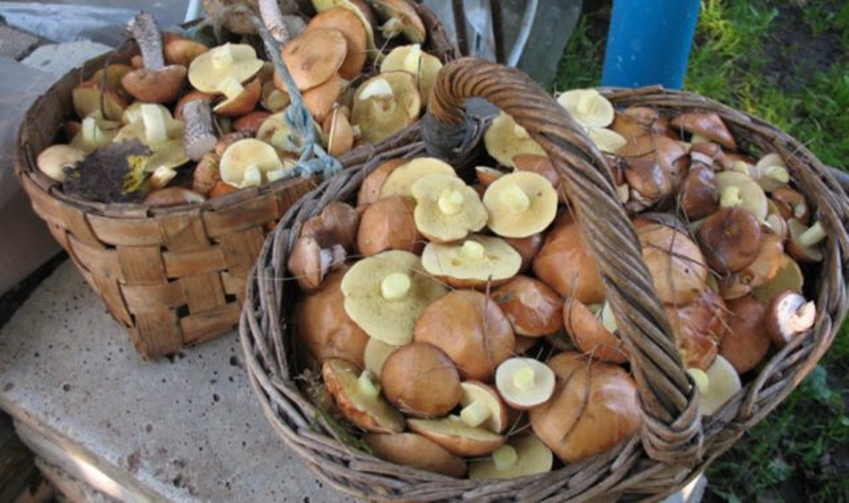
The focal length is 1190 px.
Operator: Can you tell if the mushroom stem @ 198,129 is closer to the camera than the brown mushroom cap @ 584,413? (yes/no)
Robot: no
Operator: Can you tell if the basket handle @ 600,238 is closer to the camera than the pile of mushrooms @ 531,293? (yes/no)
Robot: yes
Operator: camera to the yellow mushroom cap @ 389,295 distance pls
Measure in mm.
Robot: approximately 889 millimeters
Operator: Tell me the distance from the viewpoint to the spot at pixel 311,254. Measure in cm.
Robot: approximately 91.0 centimeters
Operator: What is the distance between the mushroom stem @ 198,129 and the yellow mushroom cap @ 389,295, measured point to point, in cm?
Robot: approximately 30.4 centimeters
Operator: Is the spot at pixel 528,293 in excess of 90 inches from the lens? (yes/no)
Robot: no
